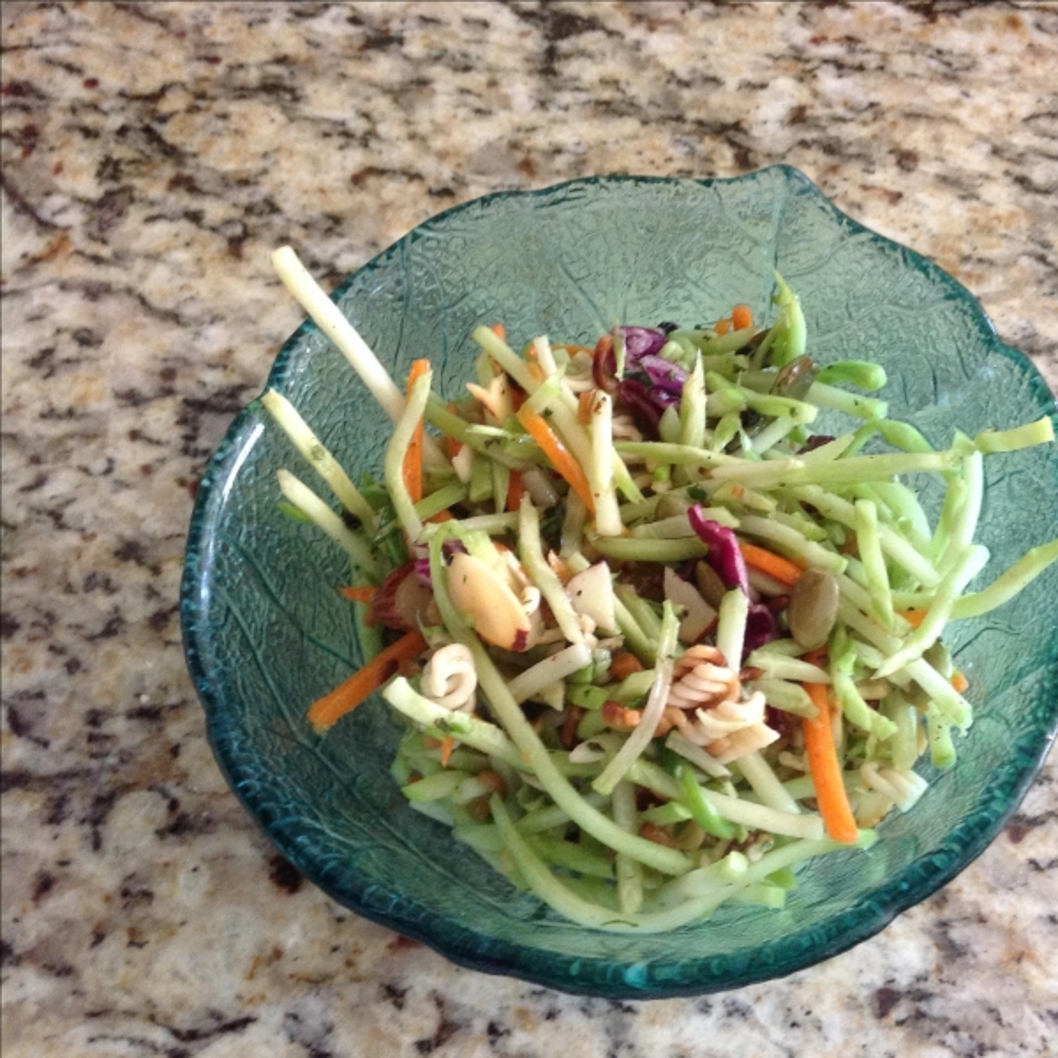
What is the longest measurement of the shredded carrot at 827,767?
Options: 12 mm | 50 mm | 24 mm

24 mm

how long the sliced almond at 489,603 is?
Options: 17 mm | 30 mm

17 mm

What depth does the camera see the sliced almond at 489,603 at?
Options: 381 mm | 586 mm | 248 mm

248 mm

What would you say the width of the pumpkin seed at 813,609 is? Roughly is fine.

7 mm

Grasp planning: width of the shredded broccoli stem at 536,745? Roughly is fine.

3 mm

